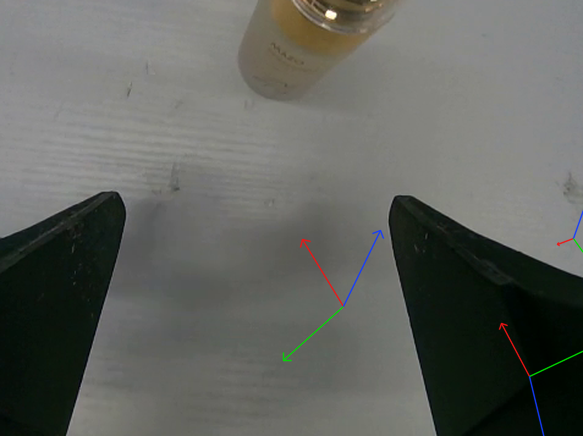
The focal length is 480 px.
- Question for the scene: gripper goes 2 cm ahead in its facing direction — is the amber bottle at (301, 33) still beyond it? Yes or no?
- yes
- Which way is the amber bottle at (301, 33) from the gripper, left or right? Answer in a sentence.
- It's right for the amber bottle at (301, 33).
